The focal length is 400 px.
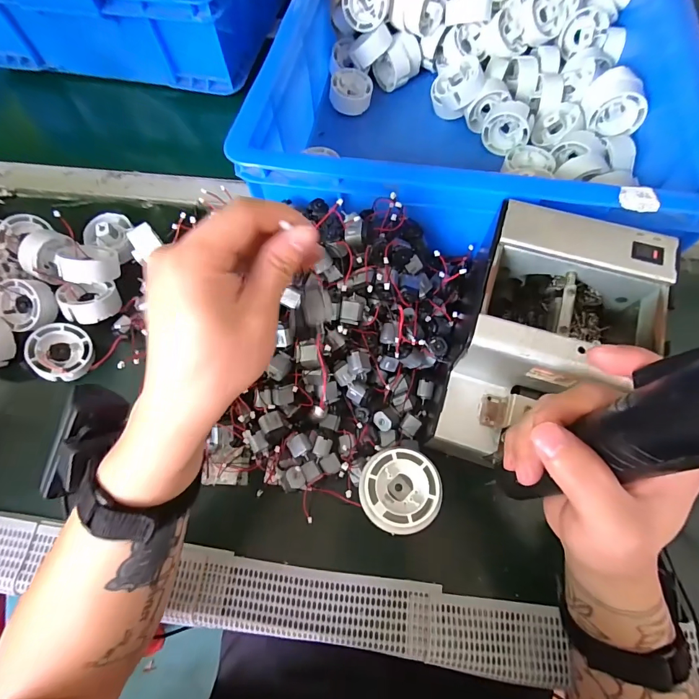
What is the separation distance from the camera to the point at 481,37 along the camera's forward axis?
50.8 centimetres

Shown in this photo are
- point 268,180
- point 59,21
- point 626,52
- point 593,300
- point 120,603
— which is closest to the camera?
point 120,603

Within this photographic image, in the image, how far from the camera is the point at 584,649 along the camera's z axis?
0.261 meters

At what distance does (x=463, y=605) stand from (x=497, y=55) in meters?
0.616

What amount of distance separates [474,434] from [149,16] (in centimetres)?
62.1

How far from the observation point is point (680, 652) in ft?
0.777

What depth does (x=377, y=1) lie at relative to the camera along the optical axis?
485 millimetres

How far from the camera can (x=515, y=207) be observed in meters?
0.300

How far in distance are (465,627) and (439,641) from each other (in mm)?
24

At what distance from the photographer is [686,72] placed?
38.3cm

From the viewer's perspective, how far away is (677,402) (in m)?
0.155

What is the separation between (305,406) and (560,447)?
0.229 m

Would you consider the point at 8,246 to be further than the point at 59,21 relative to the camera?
No

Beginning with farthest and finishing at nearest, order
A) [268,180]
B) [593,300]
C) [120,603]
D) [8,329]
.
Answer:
[8,329] → [268,180] → [593,300] → [120,603]

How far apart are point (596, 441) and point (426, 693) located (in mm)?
304

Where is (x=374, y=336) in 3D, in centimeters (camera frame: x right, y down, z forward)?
(2.3, -1.2, 37.2)

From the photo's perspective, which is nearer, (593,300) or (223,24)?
(593,300)

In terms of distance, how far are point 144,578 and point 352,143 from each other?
517mm

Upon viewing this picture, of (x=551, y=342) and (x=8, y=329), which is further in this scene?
(x=8, y=329)

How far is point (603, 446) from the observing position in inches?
7.53

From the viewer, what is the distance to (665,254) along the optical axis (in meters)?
0.281

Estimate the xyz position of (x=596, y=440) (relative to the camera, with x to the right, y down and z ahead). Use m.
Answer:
(0.121, 0.045, 0.196)

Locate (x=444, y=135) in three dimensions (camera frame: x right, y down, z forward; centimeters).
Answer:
(12.4, -28.1, 52.4)
